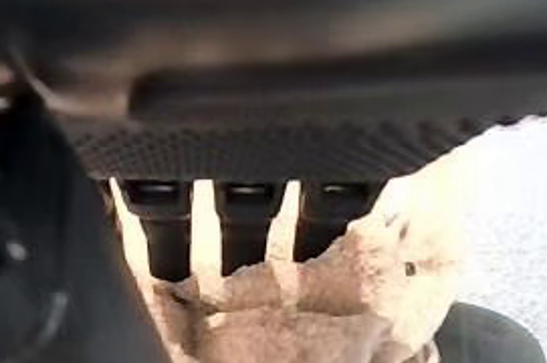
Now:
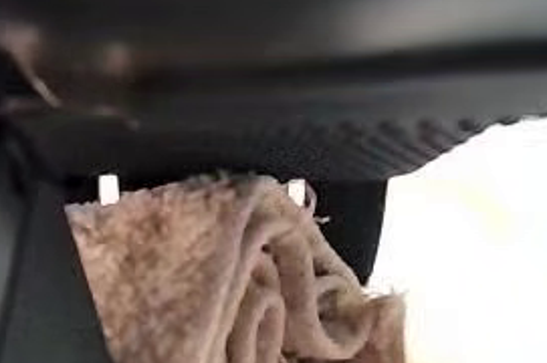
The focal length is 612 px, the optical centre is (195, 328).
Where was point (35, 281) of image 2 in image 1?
on the gripper
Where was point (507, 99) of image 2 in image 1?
on the gripper
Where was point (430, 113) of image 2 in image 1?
on the gripper
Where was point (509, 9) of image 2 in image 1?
on the gripper
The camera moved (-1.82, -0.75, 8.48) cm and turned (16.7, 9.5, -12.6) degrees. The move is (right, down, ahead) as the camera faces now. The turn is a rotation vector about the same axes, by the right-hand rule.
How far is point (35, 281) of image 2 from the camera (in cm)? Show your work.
In image 1: it moves with the camera, so can't triangulate
Depth by eye ~ 6.2 cm
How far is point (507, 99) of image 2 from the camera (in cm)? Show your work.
In image 1: it moves with the camera, so can't triangulate
Depth by eye ~ 5.9 cm
